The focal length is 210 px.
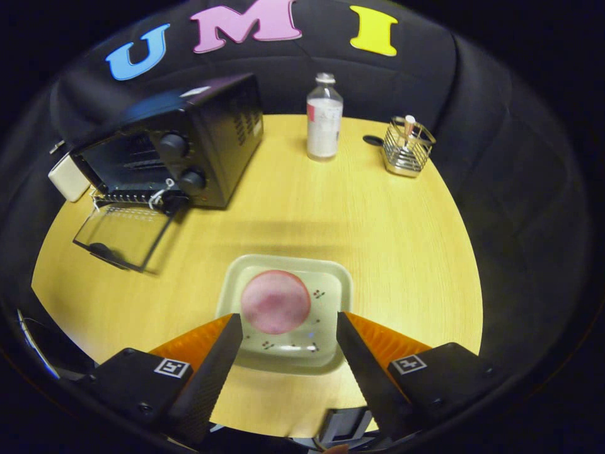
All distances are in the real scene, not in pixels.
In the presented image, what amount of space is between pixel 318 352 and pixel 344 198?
0.25 m

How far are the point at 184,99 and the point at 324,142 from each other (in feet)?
0.83

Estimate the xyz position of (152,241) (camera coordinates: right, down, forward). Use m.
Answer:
(-0.244, 0.025, 0.273)

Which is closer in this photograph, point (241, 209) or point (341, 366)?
point (341, 366)

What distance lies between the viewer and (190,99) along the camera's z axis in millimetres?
161

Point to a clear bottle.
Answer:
[324, 120]

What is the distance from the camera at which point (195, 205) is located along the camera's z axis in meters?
0.32

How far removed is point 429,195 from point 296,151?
0.28 m

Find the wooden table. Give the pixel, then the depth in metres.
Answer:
(407, 239), 0.273 metres

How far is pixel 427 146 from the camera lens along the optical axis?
32.4 centimetres

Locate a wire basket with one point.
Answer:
(408,148)

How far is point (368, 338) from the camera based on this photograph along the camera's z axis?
3.87 inches

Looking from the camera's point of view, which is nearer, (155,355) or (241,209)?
(155,355)

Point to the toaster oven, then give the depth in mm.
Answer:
[180,148], 188 mm

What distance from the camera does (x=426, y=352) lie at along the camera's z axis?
0.218 ft

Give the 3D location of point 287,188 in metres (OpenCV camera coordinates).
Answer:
(-0.025, -0.075, 0.341)

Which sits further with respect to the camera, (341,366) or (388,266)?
(388,266)

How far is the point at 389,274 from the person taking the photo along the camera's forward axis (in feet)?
0.79

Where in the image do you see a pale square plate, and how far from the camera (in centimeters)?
[328,277], 24.2 centimeters

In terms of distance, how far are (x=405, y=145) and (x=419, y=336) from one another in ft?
1.19

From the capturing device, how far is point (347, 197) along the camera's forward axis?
0.33 m

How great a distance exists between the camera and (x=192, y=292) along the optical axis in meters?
0.23
